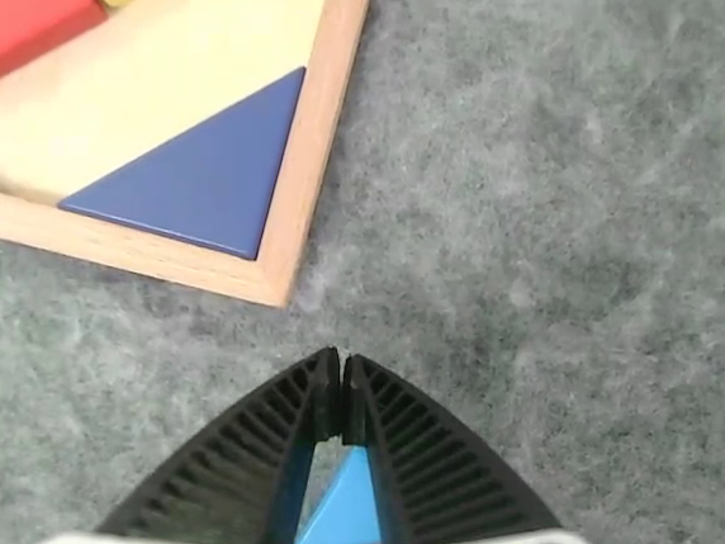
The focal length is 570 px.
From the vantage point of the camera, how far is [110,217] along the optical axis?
14.0 cm

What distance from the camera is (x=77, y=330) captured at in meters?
0.148

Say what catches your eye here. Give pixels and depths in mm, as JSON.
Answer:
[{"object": "tray", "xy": [306, 165], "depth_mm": 140}, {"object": "light-blue triangle", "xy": [340, 519], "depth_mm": 148}]

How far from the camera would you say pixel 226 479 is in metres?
0.090

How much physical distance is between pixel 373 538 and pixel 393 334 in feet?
0.171

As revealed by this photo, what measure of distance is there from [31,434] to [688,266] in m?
0.177

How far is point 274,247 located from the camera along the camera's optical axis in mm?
140

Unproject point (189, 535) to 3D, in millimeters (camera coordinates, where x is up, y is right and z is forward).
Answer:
(-36, -24, 79)

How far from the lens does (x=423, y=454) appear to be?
3.86 inches

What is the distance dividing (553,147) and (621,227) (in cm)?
2.8

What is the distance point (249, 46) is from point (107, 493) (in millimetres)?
120

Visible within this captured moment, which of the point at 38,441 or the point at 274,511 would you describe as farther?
the point at 38,441

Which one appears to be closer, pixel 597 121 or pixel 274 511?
pixel 274 511

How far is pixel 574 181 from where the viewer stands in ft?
0.503

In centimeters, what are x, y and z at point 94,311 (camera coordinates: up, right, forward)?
(-1.0, -6.8, 14.8)

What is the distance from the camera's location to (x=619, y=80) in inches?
6.02

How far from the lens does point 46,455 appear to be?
148mm
